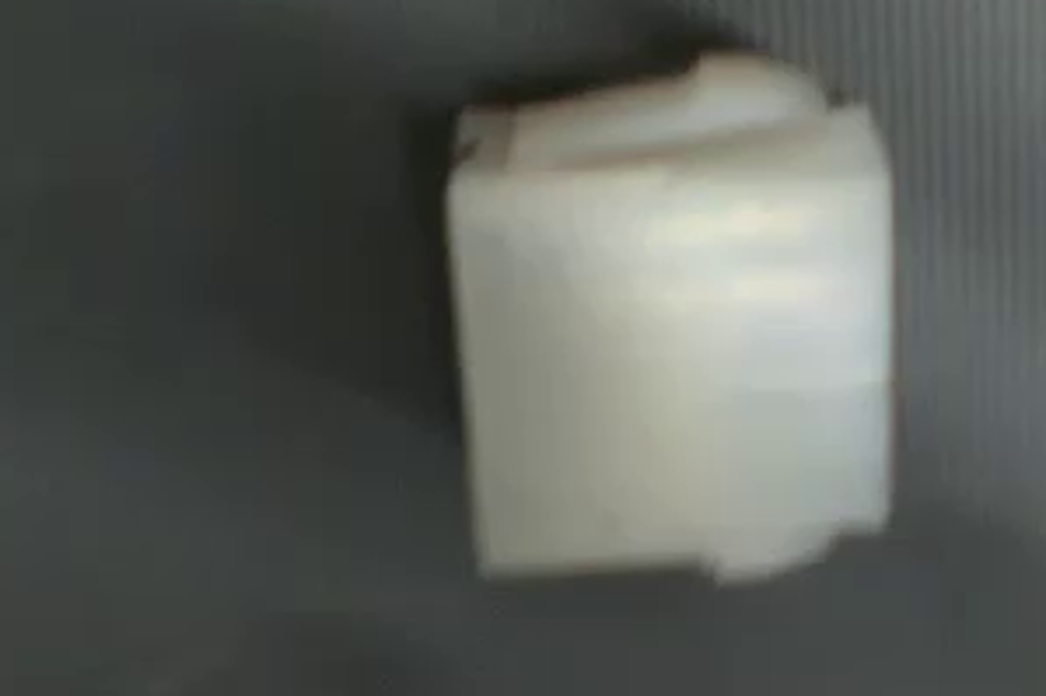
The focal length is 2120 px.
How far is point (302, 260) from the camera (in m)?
0.130
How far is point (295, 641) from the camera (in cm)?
14.1
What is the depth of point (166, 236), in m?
0.129
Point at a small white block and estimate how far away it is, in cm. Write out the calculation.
Location: (676, 334)
Endpoints: (669, 78), (669, 568)
Size in the image = 568 - 78 = 490 px
Real size ≈ 2.9 cm
Distance from the camera = focal length · real size / size in the image = 2120 · 2.9 / 490 = 12.5 cm
